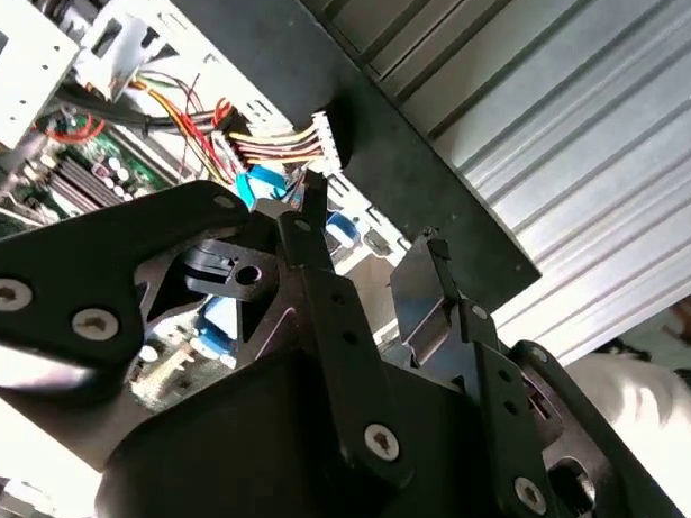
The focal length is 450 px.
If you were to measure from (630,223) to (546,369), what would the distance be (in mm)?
359

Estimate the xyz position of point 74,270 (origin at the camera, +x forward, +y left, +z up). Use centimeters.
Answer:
(7.0, 4.3, -0.2)

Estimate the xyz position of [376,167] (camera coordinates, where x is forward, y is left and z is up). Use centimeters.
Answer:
(19.2, -1.4, 3.9)

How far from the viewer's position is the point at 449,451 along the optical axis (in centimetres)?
7.7

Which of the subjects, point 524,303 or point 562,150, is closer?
point 562,150

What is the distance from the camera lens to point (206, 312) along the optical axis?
258mm

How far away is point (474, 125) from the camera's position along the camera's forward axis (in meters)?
0.358

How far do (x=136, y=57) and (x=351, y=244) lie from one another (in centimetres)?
18.7

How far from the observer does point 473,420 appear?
84 mm

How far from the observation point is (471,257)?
214mm

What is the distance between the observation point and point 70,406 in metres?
0.062

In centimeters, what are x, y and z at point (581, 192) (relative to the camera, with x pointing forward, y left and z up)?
(38.5, -20.5, 5.8)

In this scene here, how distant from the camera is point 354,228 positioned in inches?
8.77

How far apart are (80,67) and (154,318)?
26.1 centimetres

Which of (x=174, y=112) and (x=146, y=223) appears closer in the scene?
(x=146, y=223)

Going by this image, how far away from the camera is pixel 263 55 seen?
170 mm

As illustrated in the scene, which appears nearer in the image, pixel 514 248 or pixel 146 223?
pixel 146 223

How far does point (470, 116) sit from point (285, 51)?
0.225m

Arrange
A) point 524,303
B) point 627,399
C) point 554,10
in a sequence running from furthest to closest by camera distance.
point 627,399
point 524,303
point 554,10

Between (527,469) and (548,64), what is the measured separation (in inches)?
13.41

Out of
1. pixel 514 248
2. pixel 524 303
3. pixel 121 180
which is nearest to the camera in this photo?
pixel 514 248

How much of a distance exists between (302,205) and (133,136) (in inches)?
11.26

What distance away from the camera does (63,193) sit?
0.363 meters
